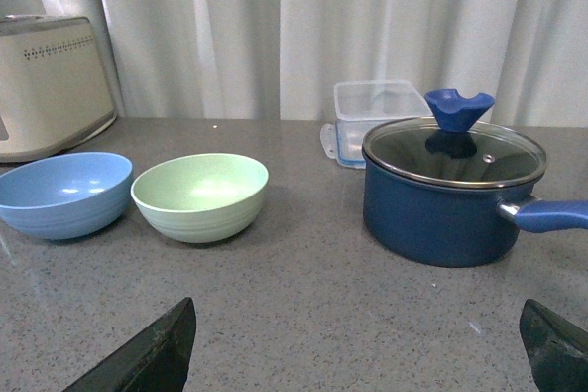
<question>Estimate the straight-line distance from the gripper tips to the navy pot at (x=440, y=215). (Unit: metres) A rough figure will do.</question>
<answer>0.24</answer>
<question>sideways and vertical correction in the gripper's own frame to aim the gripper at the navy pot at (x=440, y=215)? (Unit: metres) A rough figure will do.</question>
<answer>right 0.09 / down 0.09</answer>
